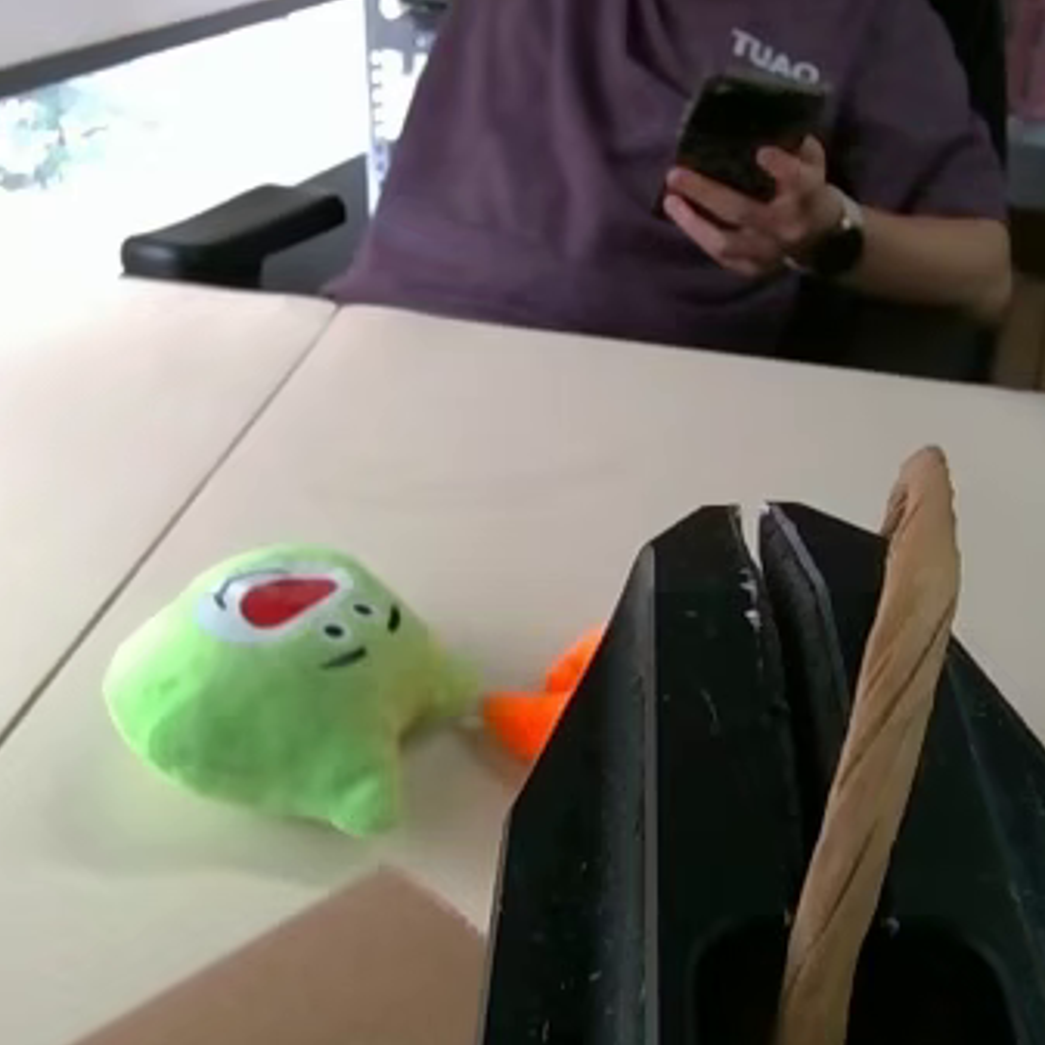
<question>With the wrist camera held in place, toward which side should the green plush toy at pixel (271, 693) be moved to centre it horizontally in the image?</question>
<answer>Right.</answer>
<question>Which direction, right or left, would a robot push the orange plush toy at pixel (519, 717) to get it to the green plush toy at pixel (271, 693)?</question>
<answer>Left.</answer>
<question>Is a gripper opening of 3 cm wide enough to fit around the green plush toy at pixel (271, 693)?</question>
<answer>No.</answer>
